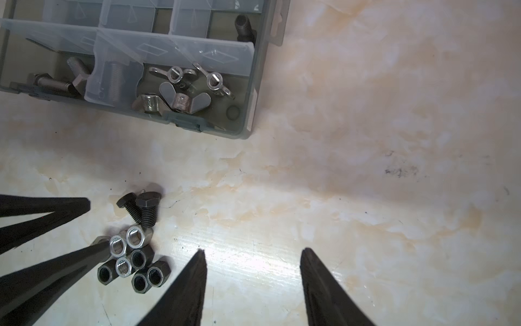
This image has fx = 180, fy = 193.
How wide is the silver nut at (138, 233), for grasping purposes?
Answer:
around 2.7 cm
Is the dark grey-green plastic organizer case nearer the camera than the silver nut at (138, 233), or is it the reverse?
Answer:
the dark grey-green plastic organizer case
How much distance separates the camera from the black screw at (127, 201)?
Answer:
around 20.4 cm
